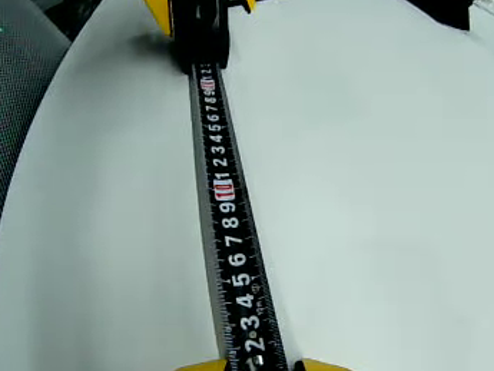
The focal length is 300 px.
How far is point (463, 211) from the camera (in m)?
0.171
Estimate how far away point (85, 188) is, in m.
0.170
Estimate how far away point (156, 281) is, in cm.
14.4
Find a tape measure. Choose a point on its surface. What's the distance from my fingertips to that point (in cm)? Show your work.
Where the fingertips would meet: pixel (272, 349), depth ≈ 12.5 cm
Tape measure: pixel (248, 323), depth ≈ 12.4 cm
Forward = object depth - fingertip depth = 12.4 - 12.5 = -0.1 cm
Right of the fingertips ≈ -1.1 cm
Down from the fingertips ≈ -1.3 cm
Distance = sqrt(forward^2 + right^2 + down^2) = sqrt((-0.1)^2 + (-1.1)^2 + (-1.3)^2) = 1.7 cm
